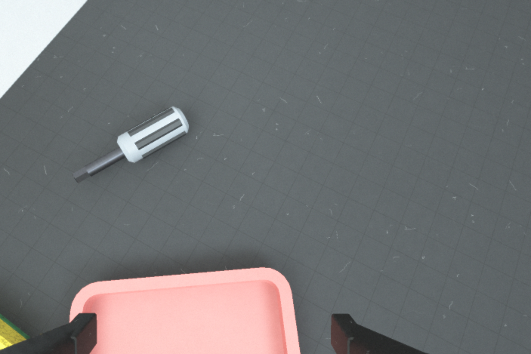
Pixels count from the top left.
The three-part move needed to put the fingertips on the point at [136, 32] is 2.9 inches left, 7.1 inches up and 7.3 inches forward.
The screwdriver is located 6.0 inches from the end effector's fingertips.
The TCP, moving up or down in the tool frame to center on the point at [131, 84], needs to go 5.1 inches up.
